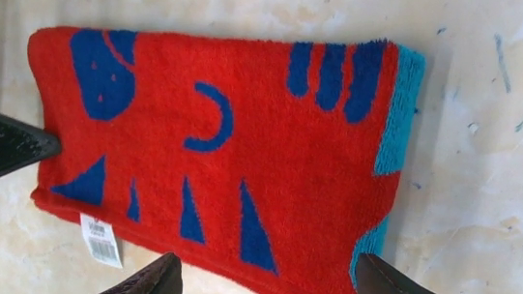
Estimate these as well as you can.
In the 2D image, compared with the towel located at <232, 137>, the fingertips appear lower.
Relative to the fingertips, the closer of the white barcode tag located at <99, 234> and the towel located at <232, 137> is the towel.
